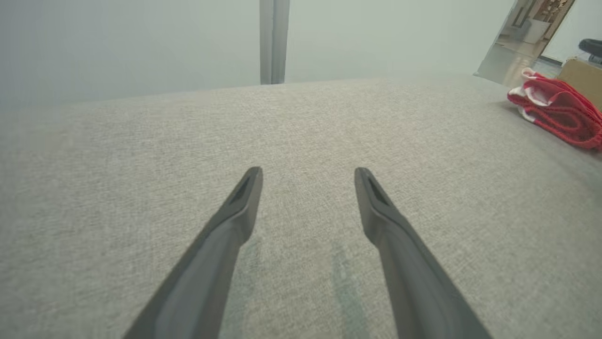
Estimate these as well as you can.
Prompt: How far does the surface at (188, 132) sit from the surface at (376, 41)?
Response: 27.4 in

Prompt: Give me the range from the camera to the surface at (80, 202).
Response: 5.3 in

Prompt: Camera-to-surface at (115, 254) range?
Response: 4.5 in

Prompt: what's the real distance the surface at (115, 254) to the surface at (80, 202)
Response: 2.0 in

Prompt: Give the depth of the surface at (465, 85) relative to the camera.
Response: 16.5 in

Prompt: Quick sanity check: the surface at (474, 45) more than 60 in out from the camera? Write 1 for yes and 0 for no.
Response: 0

